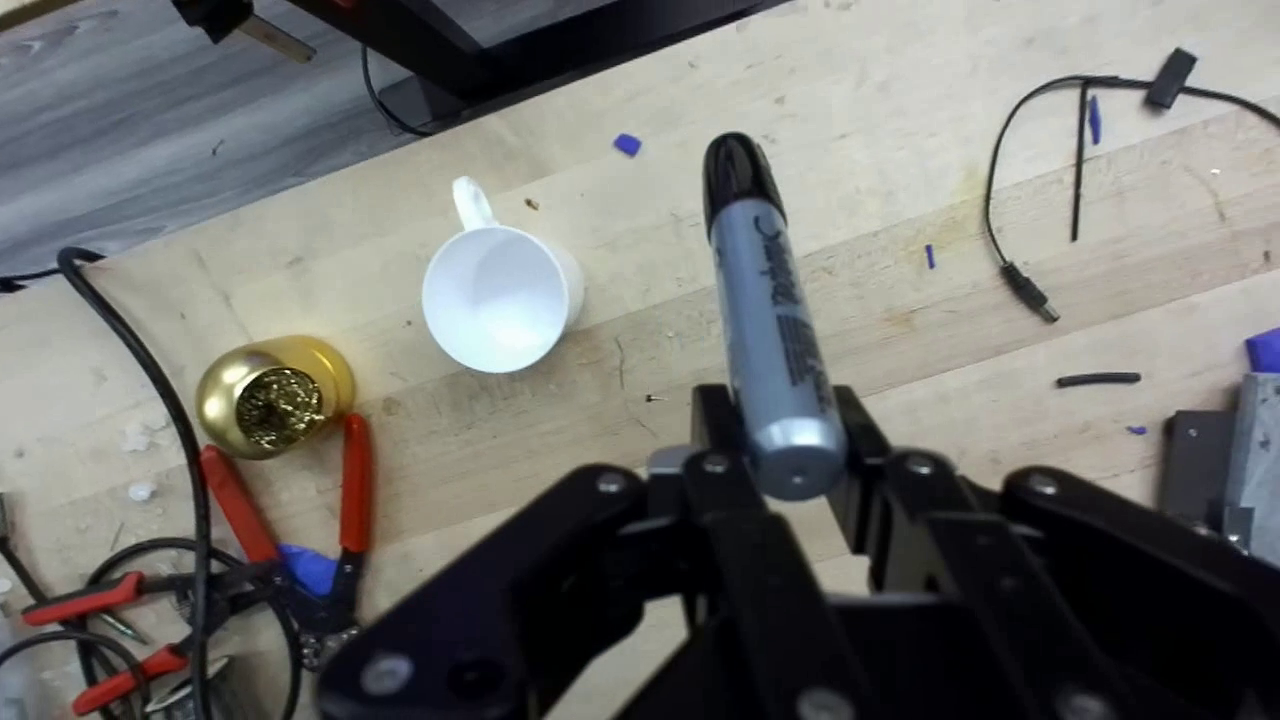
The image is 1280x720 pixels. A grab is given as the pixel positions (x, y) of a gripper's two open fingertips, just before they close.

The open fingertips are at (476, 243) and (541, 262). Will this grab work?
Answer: No

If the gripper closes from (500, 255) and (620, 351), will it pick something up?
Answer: No

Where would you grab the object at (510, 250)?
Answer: [[429, 231], [589, 274]]

